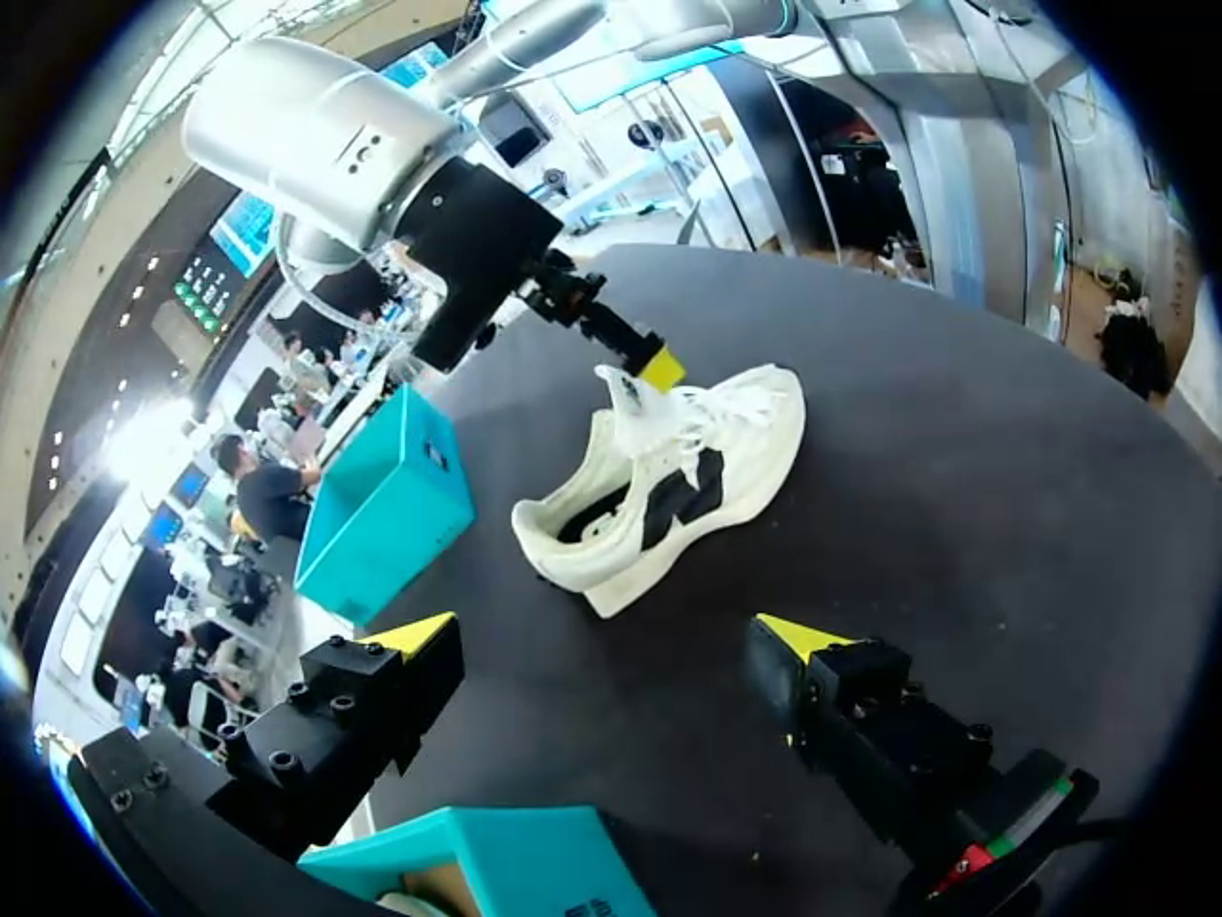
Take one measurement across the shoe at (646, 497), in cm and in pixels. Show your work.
Actual size ≈ 20.9 cm
Edges: (586, 599), (712, 389)
Apparent size = √((712 - 586)² + (599 - 389)²) = 245 px
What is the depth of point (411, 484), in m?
0.482
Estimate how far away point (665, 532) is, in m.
0.315
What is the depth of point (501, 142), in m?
4.239
